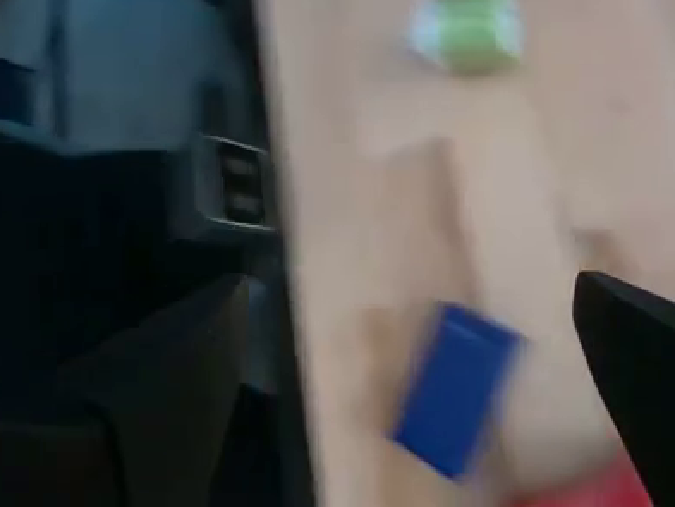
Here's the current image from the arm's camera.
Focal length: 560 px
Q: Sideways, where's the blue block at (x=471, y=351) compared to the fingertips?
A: 3 cm right, approximately.
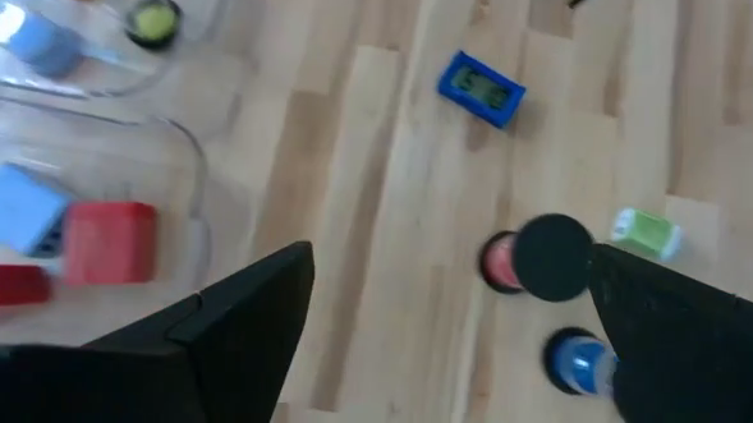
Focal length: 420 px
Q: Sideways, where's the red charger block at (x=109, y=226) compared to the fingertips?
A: 21 cm left, approximately.
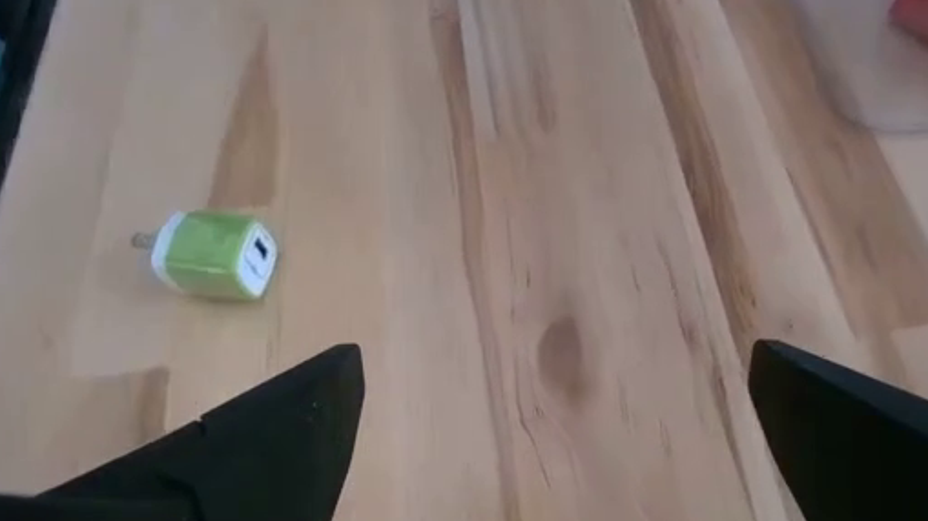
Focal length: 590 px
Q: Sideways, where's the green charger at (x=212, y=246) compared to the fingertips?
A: 13 cm left, approximately.
